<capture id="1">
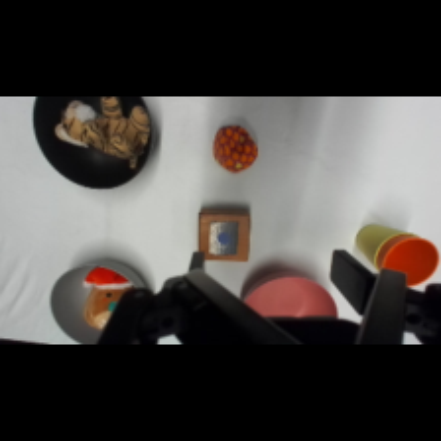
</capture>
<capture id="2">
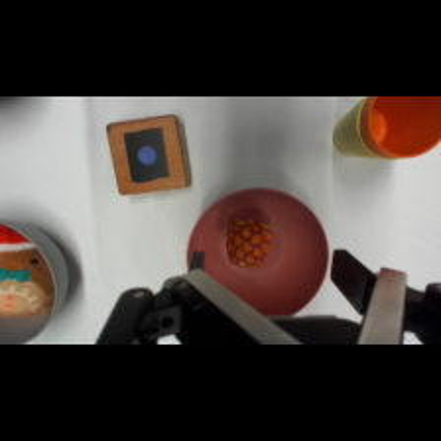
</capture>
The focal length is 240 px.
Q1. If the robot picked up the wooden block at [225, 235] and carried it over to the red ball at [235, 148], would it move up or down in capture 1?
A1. up

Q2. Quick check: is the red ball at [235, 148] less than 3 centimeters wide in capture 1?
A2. no

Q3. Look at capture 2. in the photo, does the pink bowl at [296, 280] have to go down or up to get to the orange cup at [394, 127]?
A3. up

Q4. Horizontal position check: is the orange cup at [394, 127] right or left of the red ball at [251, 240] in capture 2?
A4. right

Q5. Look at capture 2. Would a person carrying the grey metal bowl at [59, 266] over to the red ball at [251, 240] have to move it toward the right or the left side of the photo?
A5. right

